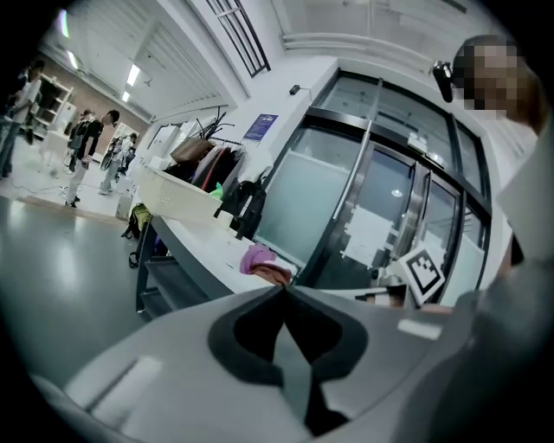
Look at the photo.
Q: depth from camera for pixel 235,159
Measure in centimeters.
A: 113.2
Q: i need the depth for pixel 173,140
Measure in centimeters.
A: 146.7
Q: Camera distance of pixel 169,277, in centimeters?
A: 54.6
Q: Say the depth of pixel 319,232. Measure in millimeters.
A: 1423
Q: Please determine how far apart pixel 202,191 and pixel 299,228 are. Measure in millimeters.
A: 1073
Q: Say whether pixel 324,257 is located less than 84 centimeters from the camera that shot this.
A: no
